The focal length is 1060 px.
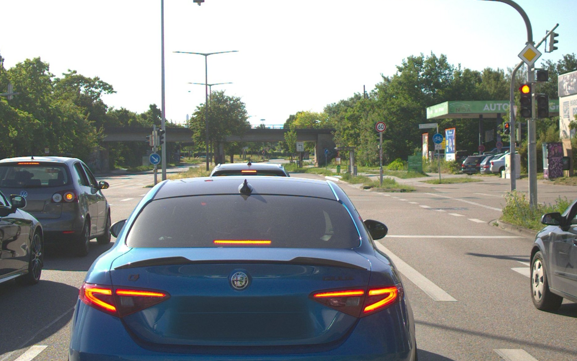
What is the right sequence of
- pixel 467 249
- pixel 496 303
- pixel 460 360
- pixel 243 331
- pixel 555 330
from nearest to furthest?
pixel 243 331 → pixel 460 360 → pixel 555 330 → pixel 496 303 → pixel 467 249

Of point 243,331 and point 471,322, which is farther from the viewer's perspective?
point 471,322

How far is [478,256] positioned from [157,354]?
13088mm

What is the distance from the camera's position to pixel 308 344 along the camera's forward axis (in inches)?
199

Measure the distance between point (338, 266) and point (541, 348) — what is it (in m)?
4.16

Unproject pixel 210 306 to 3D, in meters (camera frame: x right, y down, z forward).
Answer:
(-0.37, 0.60, 5.03)

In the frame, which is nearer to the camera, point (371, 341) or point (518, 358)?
point (371, 341)

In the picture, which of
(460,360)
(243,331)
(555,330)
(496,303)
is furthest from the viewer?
(496,303)

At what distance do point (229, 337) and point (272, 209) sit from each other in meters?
0.81

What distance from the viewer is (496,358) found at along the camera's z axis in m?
8.47

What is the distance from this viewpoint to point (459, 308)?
36.8 feet

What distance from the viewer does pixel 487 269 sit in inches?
607

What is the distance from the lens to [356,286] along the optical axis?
16.7 feet

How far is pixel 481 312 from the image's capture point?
10951mm

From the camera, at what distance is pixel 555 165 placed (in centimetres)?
5711

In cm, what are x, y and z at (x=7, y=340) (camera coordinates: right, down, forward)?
(-237, 134, 894)

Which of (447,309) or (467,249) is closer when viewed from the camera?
(447,309)

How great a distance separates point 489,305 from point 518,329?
5.15 feet

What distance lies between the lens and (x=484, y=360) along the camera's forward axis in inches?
324

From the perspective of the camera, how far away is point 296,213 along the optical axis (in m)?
5.50

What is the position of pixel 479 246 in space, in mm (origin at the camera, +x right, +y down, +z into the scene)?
(3529, 1205, 19587)

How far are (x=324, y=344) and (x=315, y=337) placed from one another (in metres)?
0.07

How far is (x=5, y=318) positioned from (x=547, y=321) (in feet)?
17.3
